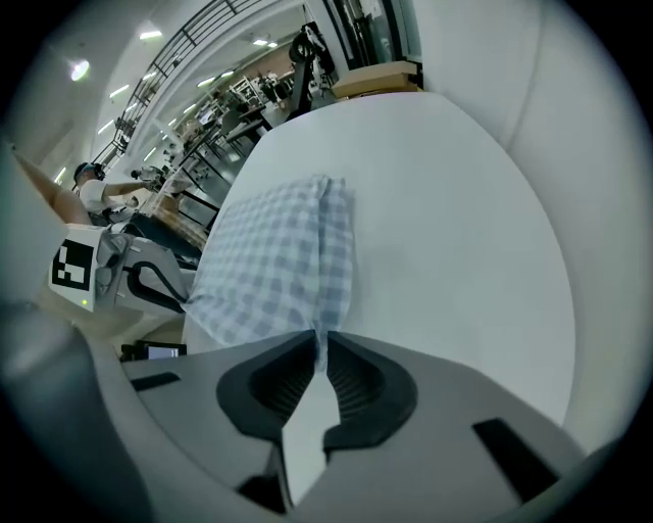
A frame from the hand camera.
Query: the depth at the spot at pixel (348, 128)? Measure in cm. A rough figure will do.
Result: Approx. 28 centimetres.
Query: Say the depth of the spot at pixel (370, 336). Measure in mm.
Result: Approx. 132 millimetres.
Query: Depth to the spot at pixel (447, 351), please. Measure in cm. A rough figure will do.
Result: Approx. 10 centimetres.
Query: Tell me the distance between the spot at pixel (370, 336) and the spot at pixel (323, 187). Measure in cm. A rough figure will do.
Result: Approx. 20 centimetres.
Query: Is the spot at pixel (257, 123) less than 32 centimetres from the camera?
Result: No.
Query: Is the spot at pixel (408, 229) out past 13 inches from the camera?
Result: No.
